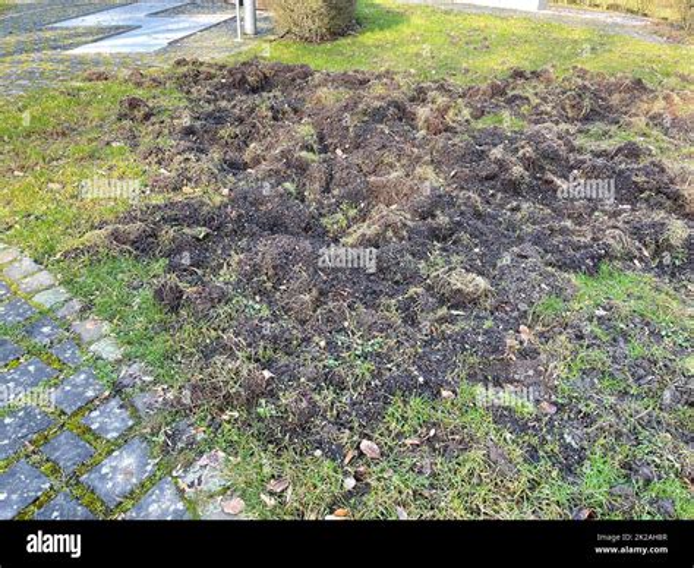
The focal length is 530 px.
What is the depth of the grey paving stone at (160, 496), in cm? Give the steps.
Edges: (124, 515), (189, 515)
True span: about 28.2 cm
Apparent span = 189 - 124 = 65 px
Distance from the camera = focal length * true span / apparent span = 530 * 28.2 / 65 = 229.9 cm
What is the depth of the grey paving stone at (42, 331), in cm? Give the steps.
Edges: (30, 322), (52, 344)
True span: about 19.0 cm
Apparent span = sqrt((52 - 30)^2 + (344 - 322)^2) = 31 px
Distance from the camera = focal length * true span / apparent span = 530 * 19.0 / 31 = 324.8 cm
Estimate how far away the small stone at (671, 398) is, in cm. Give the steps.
Edges: (670, 385), (670, 407)
True span: about 11.9 cm
Apparent span = 407 - 385 = 22 px
Distance from the camera = focal length * true span / apparent span = 530 * 11.9 / 22 = 286.7 cm
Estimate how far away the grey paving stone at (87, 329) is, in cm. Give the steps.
Edges: (73, 331), (106, 325)
True span: about 21.0 cm
Apparent span = sqrt((106 - 73)^2 + (331 - 325)^2) = 34 px
Distance from the camera = focal length * true span / apparent span = 530 * 21.0 / 34 = 327.4 cm
